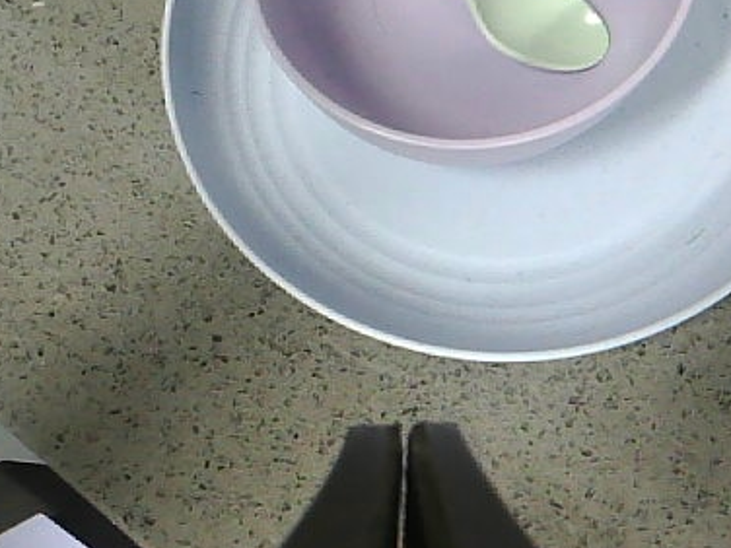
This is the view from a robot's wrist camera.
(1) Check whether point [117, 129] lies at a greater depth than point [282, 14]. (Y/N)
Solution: Y
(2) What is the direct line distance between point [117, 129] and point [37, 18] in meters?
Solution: 0.06
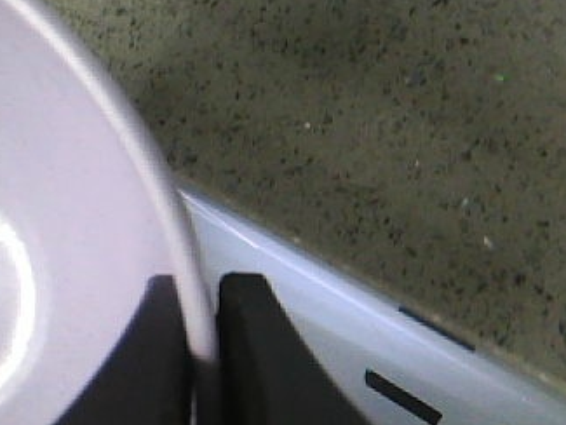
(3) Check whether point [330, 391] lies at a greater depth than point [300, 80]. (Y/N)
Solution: N
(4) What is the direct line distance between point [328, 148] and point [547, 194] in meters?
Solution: 0.06
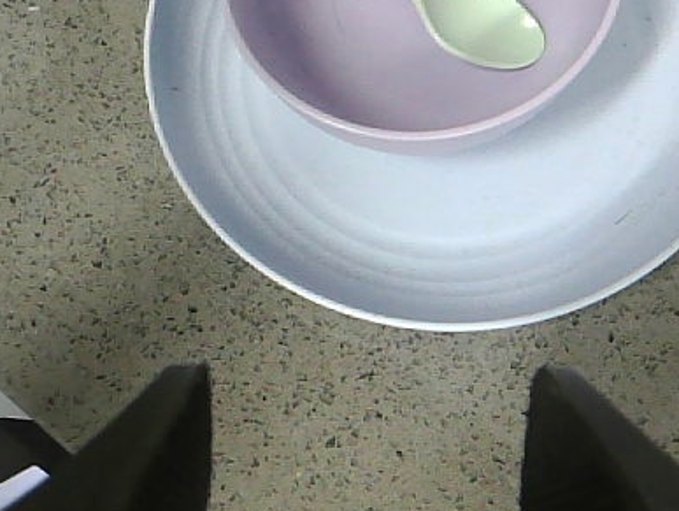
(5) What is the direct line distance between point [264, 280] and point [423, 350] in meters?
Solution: 0.06
